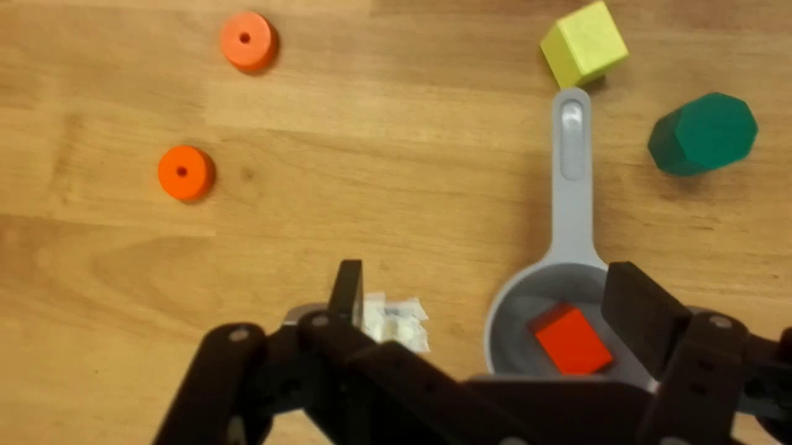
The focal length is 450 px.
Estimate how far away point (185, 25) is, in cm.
31.4
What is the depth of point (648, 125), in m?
0.28
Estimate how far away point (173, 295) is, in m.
0.32
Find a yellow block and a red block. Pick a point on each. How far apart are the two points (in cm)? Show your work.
Yellow block: at (585, 46), depth ≈ 25.2 cm
Red block: at (572, 339), depth ≈ 24.4 cm
Offset in the image plane ≈ 16.1 cm
Depth offset = 25.2 − 24.4 = 0.8 cm
Distance = √(offset in the image plane² + depth offset²) = √(16.1² + 0.8²) = 16.1 cm
